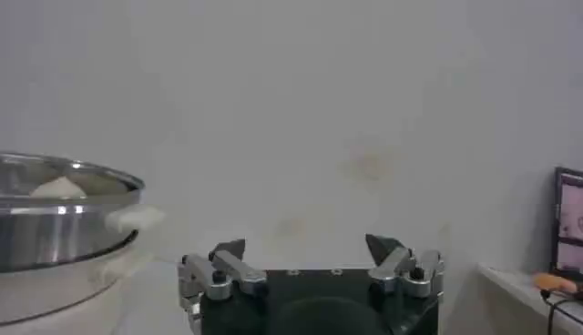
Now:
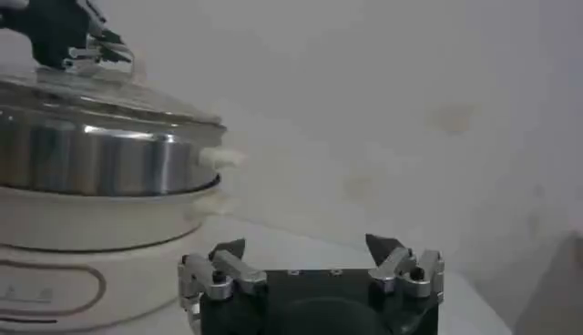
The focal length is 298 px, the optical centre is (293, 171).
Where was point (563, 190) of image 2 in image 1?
[464, 229]
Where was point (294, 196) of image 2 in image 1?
[227, 239]
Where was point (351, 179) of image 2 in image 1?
[280, 222]
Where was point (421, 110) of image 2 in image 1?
[342, 159]
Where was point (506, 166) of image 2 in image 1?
[417, 208]
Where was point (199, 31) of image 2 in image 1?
[134, 79]
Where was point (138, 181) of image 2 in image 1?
[33, 254]
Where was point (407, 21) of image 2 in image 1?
[327, 80]
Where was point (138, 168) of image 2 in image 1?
[33, 242]
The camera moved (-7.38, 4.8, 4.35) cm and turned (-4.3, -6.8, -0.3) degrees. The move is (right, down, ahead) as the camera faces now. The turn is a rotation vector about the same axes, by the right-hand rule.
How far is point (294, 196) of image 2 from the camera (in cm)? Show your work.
Match in image 1: (227, 239)
Lens distortion: small
Without the rotation = (227, 239) rotated by (4.3, 6.8, 0.3) degrees = (264, 215)
Disparity in x = 264 - 294 = -30 px
Pixels from centre = 264 - 293 = -29 px
Depth = (focal length * move right - pixels from centre * move ahead) / disparity = (298 * (-7.38) - (-29) * 4.35) / (-30) = (-2199.24 - (-126.15)) / (-30) = -2073.09 / (-30) = 69.1 cm
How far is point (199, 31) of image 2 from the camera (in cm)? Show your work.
Match in image 1: (134, 79)
Lens distortion: small
Without the rotation = (134, 79) rotated by (4.3, 6.8, 0.3) degrees = (174, 59)
Disparity in y = 59 - 31 = 28 px
Pixels from centre = 59 - 171 = -112 px
Depth = (focal length * move down - pixels from centre * move ahead) / disparity = (298 * 4.8 - (-112) * 4.35) / 28 = (1430.4 - (-487.2)) / 28 = 1917.6 / 28 = 68.5 cm
